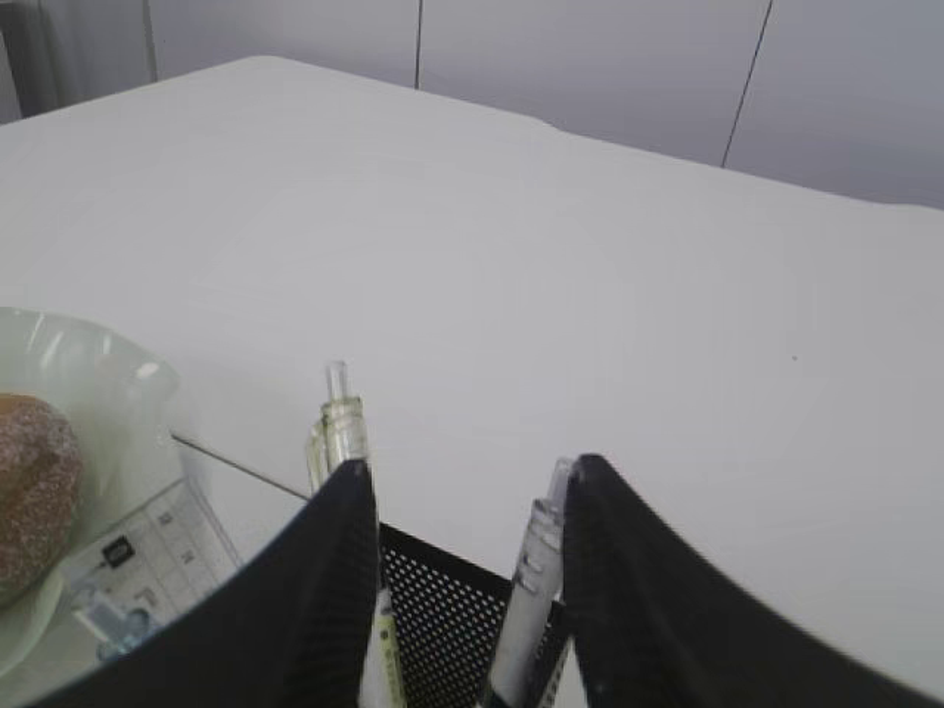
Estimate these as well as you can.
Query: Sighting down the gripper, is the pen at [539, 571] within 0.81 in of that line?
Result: no
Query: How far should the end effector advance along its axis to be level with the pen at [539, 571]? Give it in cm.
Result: Close to 2.2 cm.
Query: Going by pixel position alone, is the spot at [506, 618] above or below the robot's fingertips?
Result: The spot at [506, 618] appears below the robot's fingertips in the photo.
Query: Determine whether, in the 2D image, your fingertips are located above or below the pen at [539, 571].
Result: In the 2D image, the fingertips are above the pen at [539, 571].
